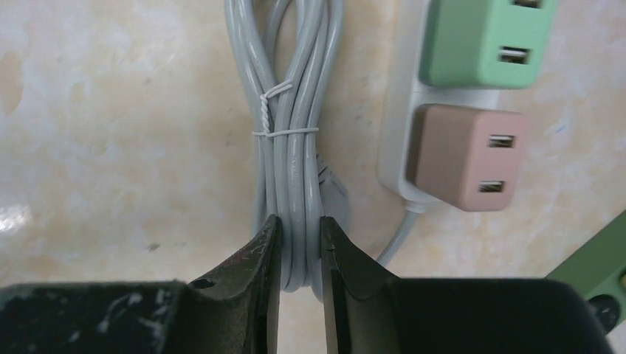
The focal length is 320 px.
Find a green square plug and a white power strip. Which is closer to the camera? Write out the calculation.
Green square plug: at (486, 38), depth ≈ 10.9 cm
White power strip: at (410, 94), depth ≈ 15.4 cm
Depths: 10.9 < 15.4
Closer to the camera: green square plug
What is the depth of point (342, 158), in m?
0.19
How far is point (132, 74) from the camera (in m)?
0.16
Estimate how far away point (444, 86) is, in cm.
13.8
